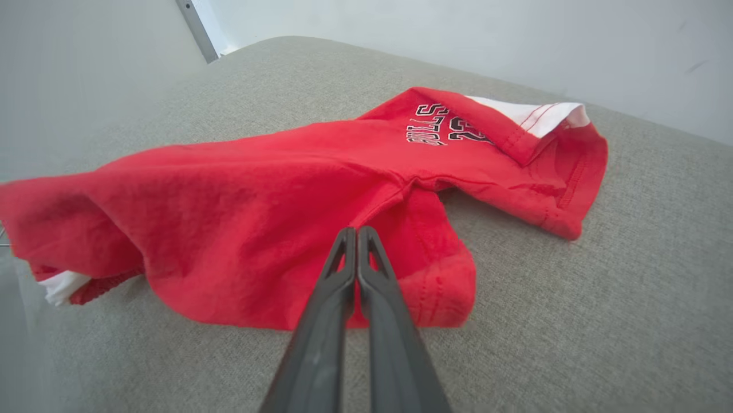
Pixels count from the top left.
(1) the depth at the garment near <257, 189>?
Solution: 116mm
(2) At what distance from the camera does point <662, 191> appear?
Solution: 163mm
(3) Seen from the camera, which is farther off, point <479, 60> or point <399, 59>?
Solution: point <479, 60>
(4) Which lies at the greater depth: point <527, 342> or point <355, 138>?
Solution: point <355, 138>
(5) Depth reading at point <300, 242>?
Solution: 125mm
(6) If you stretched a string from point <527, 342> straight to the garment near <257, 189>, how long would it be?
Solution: 133mm
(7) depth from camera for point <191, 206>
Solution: 119mm
